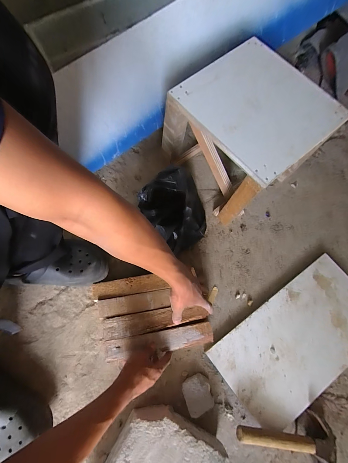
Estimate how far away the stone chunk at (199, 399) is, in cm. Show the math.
Endpoints: (191, 375), (204, 414)
True size: about 9.1 cm
Size in pixels = sqrt((204 - 191)^2 + (414 - 375)^2) = 41 px
Focal length: about 210 px
Depth = focal length * true size / size in pixels = 210 * 9.1 / 41 = 46.6 cm
